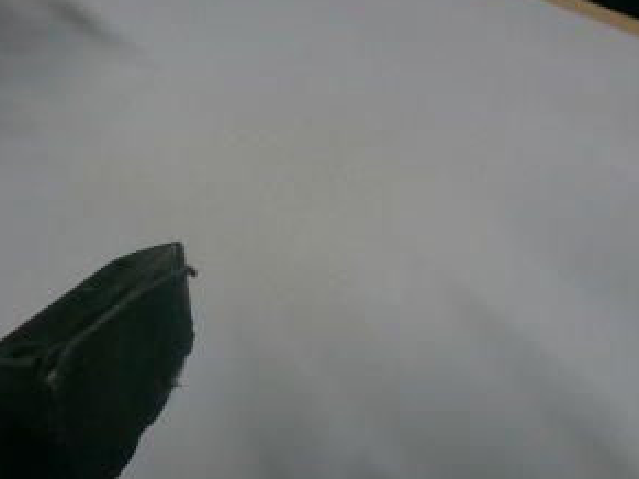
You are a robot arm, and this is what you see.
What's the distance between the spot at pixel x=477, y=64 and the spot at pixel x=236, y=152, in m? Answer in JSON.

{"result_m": 0.187}

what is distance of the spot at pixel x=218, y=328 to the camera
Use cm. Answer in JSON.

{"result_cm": 18.3}

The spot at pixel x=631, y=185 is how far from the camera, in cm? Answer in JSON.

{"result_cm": 23.8}

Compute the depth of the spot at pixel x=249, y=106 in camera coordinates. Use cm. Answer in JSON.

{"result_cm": 28.5}

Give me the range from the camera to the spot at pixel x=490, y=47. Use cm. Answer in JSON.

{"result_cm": 34.6}

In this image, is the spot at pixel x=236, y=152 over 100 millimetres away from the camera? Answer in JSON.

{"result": true}

